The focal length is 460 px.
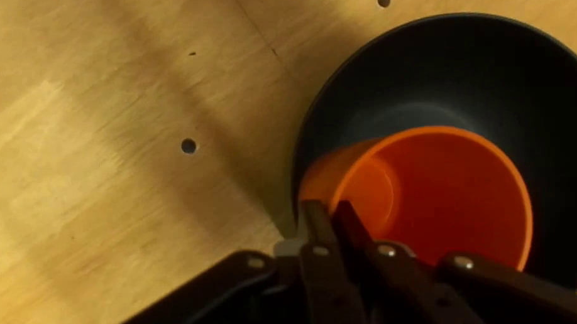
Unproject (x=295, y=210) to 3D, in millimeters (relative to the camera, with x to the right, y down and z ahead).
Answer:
(3, 24, 234)

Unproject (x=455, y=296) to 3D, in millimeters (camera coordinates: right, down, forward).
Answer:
(36, 29, 103)

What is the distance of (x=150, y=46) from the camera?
0.924ft

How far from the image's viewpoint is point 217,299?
0.334 ft

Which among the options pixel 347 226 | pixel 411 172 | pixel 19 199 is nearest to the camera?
pixel 347 226

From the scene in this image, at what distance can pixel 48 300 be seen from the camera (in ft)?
0.876

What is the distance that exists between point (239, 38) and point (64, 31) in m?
0.107

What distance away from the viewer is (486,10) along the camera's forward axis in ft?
1.067

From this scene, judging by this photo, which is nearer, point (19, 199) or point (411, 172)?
point (411, 172)

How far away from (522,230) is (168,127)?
0.197 m

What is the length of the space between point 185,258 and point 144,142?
0.077m

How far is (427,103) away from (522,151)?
0.208 ft

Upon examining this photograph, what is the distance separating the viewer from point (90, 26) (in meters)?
0.275

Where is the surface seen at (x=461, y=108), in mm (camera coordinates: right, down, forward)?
(109, -34, 308)

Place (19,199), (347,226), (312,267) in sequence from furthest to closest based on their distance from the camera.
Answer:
(19,199) > (347,226) > (312,267)

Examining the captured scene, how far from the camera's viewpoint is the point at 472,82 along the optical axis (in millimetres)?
294

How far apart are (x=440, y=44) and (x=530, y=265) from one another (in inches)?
5.38

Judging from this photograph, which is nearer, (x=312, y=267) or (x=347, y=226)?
(x=312, y=267)

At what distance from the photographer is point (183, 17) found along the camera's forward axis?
286 mm

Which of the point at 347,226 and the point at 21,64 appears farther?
the point at 21,64

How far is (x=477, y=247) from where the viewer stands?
0.687 feet

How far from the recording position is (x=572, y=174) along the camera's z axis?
0.279 metres

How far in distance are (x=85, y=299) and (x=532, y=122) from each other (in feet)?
0.955
